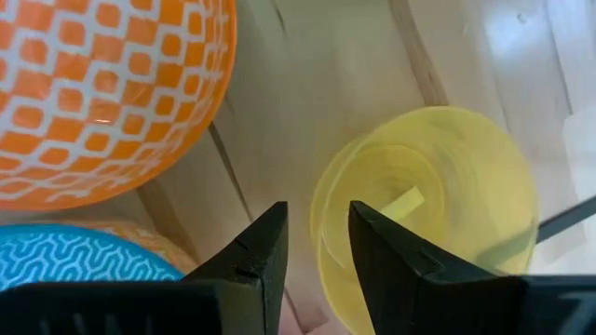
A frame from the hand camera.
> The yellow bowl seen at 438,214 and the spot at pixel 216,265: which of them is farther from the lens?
The yellow bowl seen at 438,214, it's more distant.
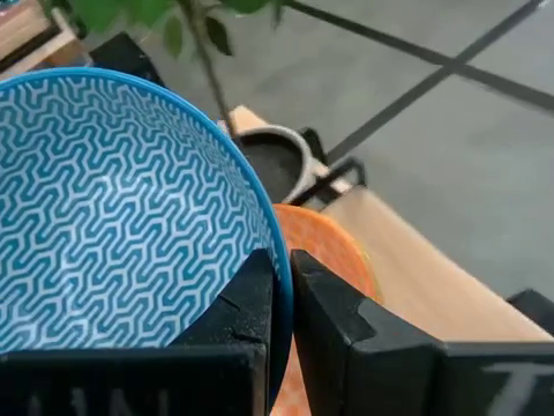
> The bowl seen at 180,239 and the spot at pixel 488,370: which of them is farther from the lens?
The bowl seen at 180,239, it's more distant.
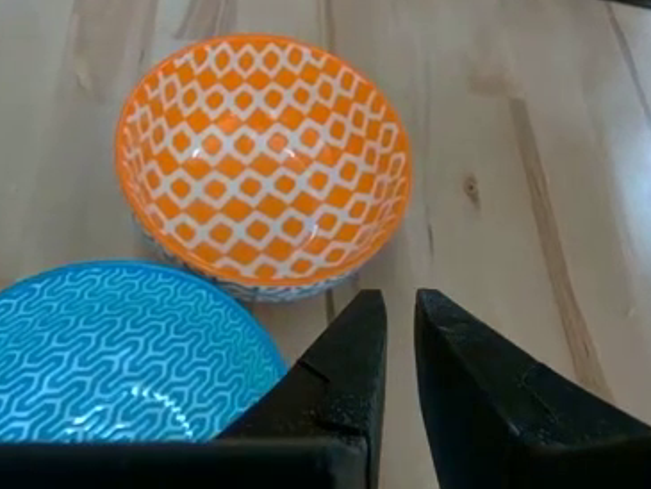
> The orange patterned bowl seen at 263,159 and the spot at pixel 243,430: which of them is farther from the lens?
The orange patterned bowl seen at 263,159, it's more distant.
